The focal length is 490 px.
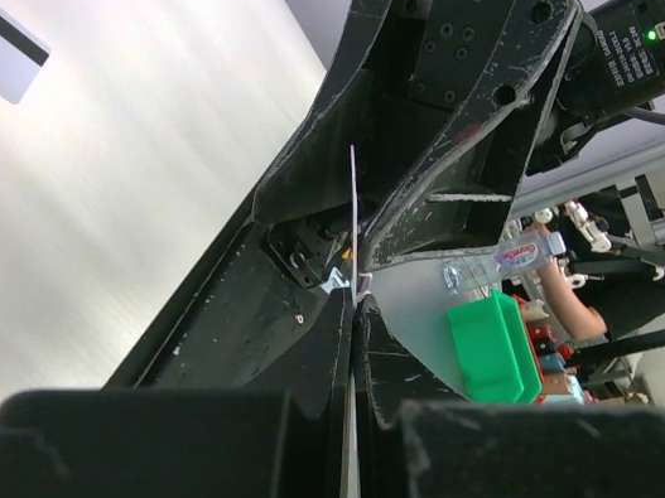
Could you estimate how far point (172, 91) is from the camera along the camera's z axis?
383 mm

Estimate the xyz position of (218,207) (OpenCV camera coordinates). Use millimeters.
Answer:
(-88, -32, 385)

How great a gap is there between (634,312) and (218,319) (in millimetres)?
1174

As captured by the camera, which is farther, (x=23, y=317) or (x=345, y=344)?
(x=23, y=317)

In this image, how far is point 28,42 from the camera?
28.9cm

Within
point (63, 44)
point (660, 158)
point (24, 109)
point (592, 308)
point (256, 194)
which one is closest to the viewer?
point (256, 194)

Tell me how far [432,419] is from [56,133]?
0.31 m

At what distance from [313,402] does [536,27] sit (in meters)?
0.16

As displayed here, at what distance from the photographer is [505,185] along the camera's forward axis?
0.647 ft

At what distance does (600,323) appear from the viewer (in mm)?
1172

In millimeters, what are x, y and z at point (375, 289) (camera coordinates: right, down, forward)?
(49, 45, 558)

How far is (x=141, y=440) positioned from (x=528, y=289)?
136.4cm

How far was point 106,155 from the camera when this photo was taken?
1.018 feet

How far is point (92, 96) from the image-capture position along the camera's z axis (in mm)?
315

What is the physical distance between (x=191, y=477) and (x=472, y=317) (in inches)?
27.38

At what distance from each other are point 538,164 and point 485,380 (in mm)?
422

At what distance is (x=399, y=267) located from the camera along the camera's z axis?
635 mm

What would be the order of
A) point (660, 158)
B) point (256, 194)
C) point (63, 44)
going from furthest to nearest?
1. point (660, 158)
2. point (63, 44)
3. point (256, 194)

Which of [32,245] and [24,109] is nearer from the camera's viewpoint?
[32,245]

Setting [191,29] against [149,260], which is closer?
[149,260]

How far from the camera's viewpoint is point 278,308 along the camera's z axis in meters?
0.40

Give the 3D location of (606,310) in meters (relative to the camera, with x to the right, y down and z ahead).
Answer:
(0.682, 0.154, 1.199)

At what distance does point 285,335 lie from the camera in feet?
1.28
